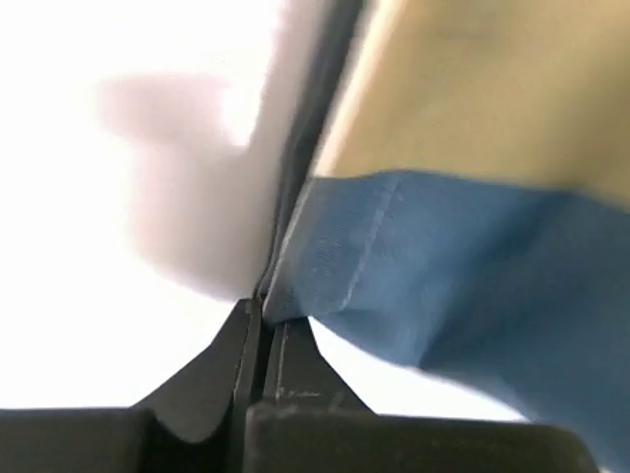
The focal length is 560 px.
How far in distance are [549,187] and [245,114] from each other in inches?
3.07

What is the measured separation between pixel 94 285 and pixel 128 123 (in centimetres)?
4.6

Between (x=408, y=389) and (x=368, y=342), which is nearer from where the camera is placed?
(x=368, y=342)

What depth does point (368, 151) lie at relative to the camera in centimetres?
12.6

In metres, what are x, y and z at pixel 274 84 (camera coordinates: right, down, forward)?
(-0.008, -0.030, 0.111)

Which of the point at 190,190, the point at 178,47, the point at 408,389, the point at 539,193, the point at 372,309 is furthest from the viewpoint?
the point at 408,389

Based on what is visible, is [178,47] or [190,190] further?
[190,190]

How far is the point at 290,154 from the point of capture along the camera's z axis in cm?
12.4

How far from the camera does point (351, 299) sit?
6.17 inches

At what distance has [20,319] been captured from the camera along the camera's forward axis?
13.5 centimetres

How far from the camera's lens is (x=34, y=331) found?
13.9cm

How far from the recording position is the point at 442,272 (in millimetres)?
160

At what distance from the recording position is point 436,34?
10.9cm

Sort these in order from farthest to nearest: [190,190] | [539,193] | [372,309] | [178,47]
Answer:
[372,309] → [539,193] → [190,190] → [178,47]

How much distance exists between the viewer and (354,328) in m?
0.166

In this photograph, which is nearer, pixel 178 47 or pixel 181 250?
pixel 178 47

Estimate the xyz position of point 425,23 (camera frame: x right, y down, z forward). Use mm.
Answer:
(21, -40, 107)

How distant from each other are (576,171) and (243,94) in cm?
8.3

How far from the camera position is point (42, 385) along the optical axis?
0.508 ft

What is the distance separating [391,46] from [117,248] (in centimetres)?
7.4

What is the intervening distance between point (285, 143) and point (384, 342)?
81mm

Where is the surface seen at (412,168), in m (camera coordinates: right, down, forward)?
(0.023, -0.016, 0.132)

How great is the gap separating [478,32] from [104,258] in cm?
9.4
